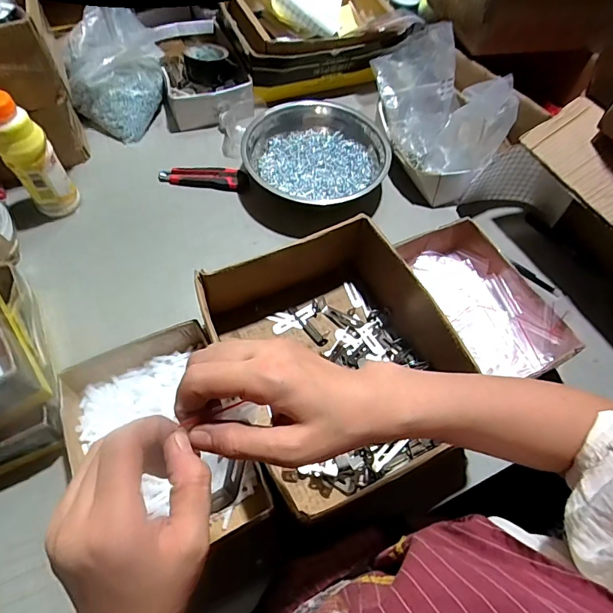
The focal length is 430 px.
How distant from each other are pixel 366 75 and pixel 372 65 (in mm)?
50

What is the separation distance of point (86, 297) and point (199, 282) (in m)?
0.244

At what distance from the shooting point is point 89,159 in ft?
2.526

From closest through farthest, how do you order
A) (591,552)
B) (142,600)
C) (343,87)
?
(142,600), (591,552), (343,87)

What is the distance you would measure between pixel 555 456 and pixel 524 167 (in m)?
0.547

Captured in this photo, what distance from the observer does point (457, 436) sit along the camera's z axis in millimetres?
308

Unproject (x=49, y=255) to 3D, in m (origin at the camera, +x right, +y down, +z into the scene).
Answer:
(-0.405, -0.081, 0.680)

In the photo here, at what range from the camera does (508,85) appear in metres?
0.624

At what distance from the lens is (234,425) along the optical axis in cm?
25.8

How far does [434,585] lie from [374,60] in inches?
32.30

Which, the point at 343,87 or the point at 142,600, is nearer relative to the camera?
the point at 142,600

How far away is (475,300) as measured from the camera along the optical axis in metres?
0.626

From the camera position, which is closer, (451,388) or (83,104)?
(451,388)

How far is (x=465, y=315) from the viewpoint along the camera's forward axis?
23.55 inches

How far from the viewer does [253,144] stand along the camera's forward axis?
72.2cm

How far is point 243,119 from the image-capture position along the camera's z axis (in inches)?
32.29

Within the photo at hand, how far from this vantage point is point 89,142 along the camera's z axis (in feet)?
2.581

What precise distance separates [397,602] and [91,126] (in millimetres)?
899

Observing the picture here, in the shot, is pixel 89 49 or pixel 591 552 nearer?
pixel 591 552

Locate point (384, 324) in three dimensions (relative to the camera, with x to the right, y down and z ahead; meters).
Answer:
(0.114, 0.027, 0.619)

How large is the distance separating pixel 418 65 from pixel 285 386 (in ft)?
2.326

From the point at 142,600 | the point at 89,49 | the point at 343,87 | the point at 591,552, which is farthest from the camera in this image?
the point at 343,87

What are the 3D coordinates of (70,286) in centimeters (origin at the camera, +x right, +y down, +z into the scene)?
(-36.0, -3.1, 65.9)
